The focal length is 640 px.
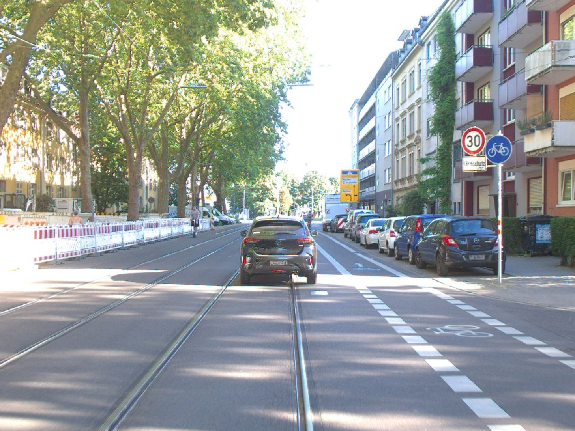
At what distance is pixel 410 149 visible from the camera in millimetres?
54818

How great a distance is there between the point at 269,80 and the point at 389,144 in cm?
1642

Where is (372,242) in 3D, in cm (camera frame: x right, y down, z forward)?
(399, 119, 2981)

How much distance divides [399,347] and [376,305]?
133 inches

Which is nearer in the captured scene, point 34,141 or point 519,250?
point 519,250

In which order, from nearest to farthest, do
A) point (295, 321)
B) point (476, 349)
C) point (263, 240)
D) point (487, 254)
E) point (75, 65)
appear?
point (476, 349) < point (295, 321) < point (263, 240) < point (487, 254) < point (75, 65)

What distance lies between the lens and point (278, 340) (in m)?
7.65

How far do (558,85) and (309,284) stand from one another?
16328 millimetres

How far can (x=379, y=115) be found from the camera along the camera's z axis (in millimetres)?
73034

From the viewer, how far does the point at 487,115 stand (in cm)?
3382

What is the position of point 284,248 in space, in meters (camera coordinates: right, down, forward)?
(-0.06, 0.64, 12.95)

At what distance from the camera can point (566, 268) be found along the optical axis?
16.8 m

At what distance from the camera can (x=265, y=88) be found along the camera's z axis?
184 ft

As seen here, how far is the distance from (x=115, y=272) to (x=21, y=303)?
18.8 ft

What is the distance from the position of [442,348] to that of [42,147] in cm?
5607

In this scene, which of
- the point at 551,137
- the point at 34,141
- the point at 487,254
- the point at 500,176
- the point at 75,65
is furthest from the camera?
the point at 34,141

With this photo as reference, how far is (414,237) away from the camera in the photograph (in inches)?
795

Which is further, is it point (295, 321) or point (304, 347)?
point (295, 321)

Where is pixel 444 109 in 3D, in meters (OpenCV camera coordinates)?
(9.88, -6.39, 39.82)

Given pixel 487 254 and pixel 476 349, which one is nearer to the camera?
pixel 476 349

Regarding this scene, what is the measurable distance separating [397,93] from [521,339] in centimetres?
5618

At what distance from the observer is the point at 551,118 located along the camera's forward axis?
2243cm

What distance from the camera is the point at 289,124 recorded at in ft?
216
